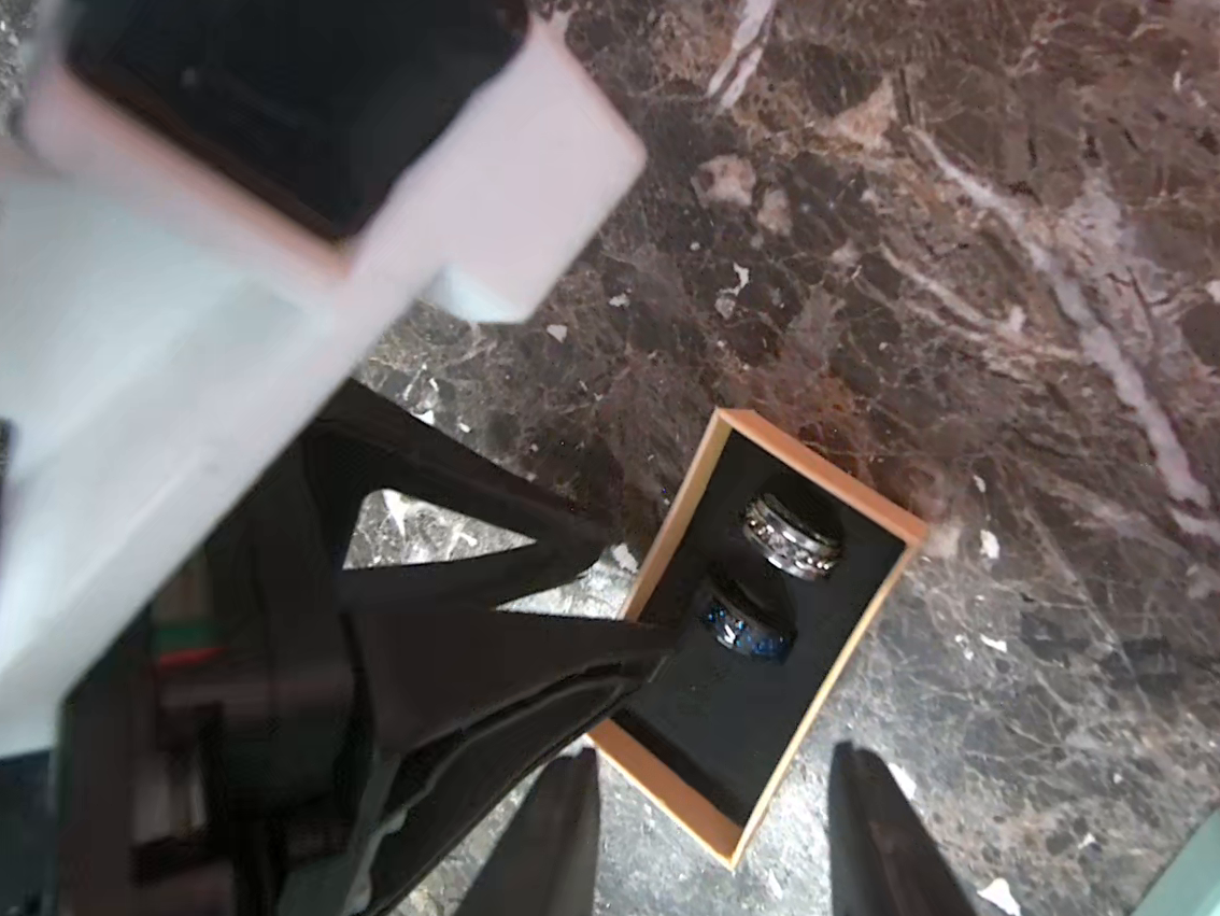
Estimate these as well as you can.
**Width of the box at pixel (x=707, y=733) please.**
49 mm

